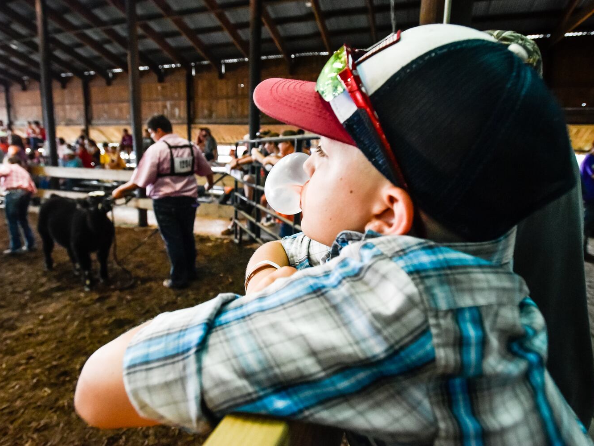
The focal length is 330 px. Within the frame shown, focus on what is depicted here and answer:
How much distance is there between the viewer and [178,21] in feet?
32.7

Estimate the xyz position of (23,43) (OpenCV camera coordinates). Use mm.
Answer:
(-11552, -7577, 13340)

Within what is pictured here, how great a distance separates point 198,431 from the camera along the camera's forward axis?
480 mm

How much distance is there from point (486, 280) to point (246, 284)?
1.89ft

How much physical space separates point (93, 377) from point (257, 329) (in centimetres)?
28

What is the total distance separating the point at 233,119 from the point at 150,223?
7.25 metres

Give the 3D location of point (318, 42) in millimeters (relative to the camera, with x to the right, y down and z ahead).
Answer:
(713, -6087, 11194)

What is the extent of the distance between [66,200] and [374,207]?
5088mm

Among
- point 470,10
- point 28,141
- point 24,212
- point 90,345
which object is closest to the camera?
point 470,10

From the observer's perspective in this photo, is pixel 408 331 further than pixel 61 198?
No

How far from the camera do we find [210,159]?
10.1 meters

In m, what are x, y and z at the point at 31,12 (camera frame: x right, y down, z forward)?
(-9.43, -7.47, 11.24)

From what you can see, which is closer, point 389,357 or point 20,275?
point 389,357

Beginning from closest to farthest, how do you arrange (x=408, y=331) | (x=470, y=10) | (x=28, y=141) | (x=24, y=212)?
(x=408, y=331), (x=470, y=10), (x=24, y=212), (x=28, y=141)

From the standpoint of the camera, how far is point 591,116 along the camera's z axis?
10097 millimetres

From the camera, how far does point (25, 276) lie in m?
4.43

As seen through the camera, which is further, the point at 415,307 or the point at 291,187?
the point at 291,187

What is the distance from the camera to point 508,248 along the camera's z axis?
62 centimetres

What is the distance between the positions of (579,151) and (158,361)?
14.3 m

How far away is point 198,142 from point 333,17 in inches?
212

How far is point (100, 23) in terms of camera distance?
34.4 ft

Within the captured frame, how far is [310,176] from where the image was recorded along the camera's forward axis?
2.48 feet

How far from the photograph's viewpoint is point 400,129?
1.77ft
